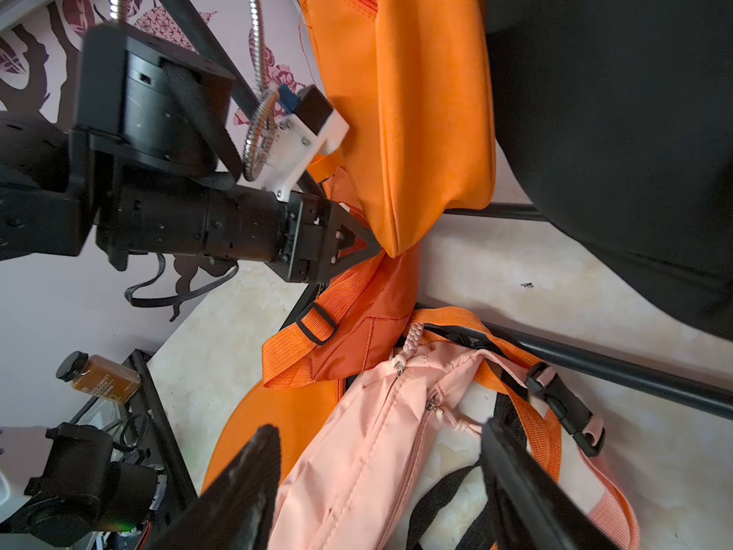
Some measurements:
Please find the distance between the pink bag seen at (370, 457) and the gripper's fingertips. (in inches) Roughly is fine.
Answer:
7 in
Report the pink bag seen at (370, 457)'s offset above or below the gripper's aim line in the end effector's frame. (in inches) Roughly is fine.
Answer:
6 in down
